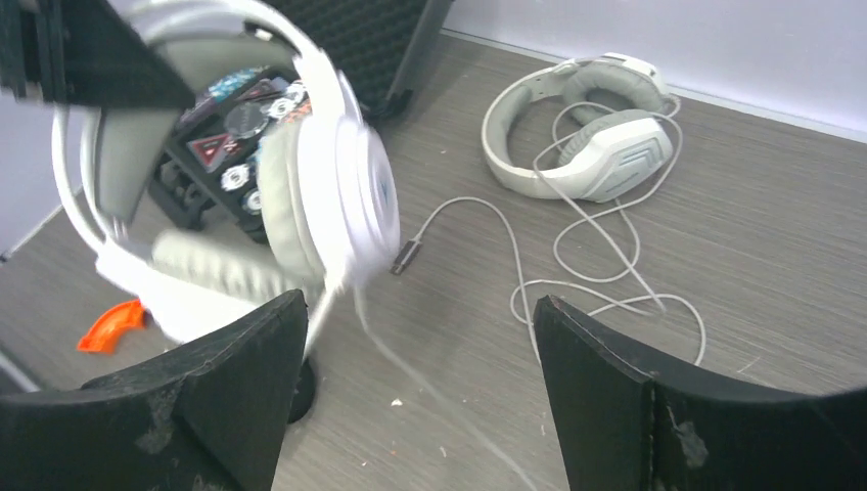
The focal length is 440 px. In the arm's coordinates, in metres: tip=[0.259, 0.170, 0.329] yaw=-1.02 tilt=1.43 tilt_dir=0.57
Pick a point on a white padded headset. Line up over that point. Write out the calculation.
White padded headset: at (619, 150)
Going straight down, the gripper lands at: (474, 444)
Error right in the image ≈ 0.166 m
Error up in the image ≈ 0.256 m
Image right, in the arm's axes = (cos(yaw), sin(yaw)) = (cos(-1.02), sin(-1.02)) = (0.523, -0.852)
Image up, in the arm's axes = (-sin(yaw), cos(yaw)) = (0.852, 0.523)
Move = error right × image right + error up × image up = 0.166 × (0.523, -0.852) + 0.256 × (0.852, 0.523) = (0.305, -0.008) m
New position = tip + move = (0.259, 0.170) + (0.305, -0.008) = (0.564, 0.162) m
Distance to move = √(0.305² + (-0.008)²) = 0.305 m
Lined up already (within 0.02 m)? 0.305 ≥ 0.02, so no
